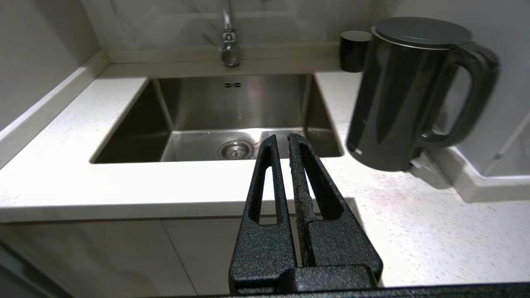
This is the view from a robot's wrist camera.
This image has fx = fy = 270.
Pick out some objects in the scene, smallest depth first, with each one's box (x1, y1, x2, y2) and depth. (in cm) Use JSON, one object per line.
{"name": "dark gray electric kettle", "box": [347, 17, 499, 171], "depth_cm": 36.2}
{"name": "black cup", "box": [340, 31, 372, 72], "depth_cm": 72.5}
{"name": "chrome faucet", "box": [221, 0, 240, 67], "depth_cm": 78.4}
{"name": "stainless steel sink", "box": [94, 74, 342, 163], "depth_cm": 90.5}

